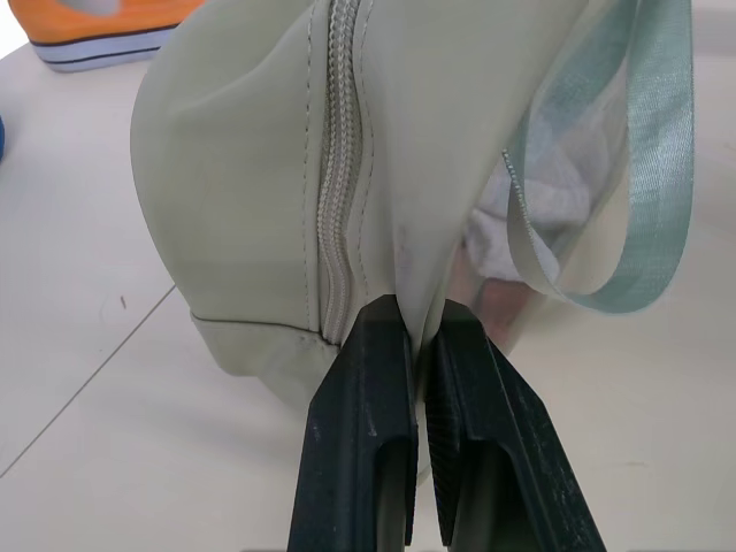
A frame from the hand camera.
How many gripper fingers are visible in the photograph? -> Two fingers
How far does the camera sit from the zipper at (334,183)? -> about 9.8 centimetres
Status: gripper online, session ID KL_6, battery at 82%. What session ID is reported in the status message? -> The reported session ID is KL_6.
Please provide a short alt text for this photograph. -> A dark two-fingered gripper pinches a pale green bag above a white surface.
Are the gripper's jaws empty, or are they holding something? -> Holding something
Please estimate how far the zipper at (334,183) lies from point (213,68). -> about 4.3 centimetres
